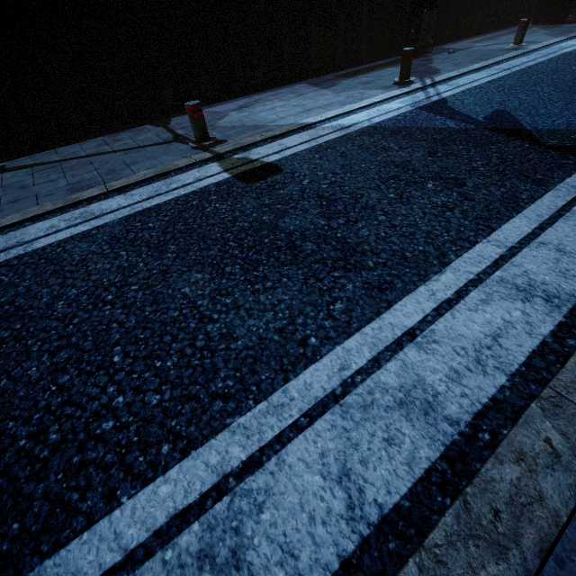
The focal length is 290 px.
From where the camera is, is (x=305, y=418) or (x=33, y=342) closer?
(x=305, y=418)

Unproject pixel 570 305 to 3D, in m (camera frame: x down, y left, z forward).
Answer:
(0.11, -1.79, 1.82)

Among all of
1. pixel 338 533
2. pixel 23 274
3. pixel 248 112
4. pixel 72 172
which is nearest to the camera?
pixel 338 533

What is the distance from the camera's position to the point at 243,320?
1.95 metres

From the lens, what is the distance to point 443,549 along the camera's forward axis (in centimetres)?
105

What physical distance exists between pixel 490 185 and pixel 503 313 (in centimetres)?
178

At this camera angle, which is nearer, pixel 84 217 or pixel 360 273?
pixel 360 273

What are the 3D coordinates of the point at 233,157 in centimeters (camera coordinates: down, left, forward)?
(-195, 81, 430)

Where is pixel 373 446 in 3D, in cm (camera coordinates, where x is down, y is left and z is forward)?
(74, -39, 133)

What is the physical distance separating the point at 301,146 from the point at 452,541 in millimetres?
4422

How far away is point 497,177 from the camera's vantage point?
3.02 meters

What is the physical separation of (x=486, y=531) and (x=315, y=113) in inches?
238

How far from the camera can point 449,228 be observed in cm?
247

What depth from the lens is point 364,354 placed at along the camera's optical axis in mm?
1683

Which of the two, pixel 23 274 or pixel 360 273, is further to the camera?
pixel 23 274

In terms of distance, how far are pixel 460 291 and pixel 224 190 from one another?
271 centimetres

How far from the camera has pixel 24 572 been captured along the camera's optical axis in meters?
1.13

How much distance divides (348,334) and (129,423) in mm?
1319

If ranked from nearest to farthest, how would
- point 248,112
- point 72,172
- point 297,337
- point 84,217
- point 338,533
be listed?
point 338,533, point 297,337, point 84,217, point 72,172, point 248,112

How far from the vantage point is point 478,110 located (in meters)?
4.65

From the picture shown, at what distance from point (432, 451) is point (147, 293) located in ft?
6.92

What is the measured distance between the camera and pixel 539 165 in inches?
123

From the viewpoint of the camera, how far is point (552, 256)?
6.93ft
